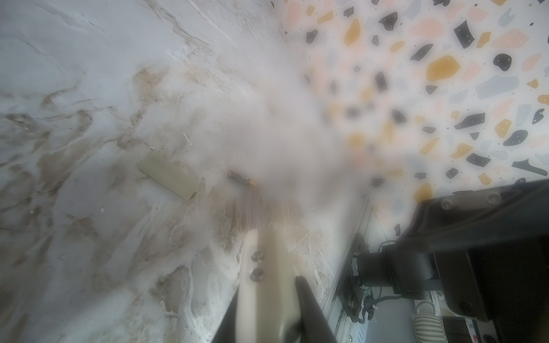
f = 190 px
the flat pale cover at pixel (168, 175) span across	2 cm
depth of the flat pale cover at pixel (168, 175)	20 cm
